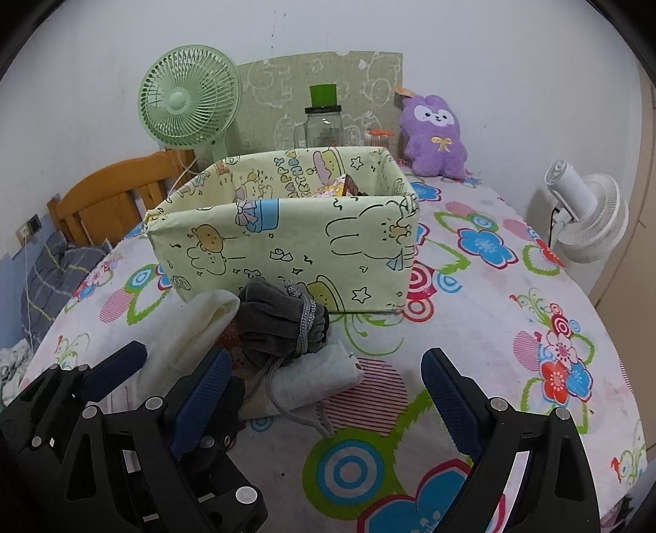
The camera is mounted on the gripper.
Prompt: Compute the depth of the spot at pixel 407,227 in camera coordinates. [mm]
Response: 146 millimetres

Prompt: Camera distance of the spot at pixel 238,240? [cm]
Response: 15.9 centimetres

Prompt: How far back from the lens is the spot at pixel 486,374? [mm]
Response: 143 millimetres

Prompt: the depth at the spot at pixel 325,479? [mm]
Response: 103 millimetres

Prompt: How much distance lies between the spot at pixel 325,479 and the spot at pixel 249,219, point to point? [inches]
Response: 6.2 inches

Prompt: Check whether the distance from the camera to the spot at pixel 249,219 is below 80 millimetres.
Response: no

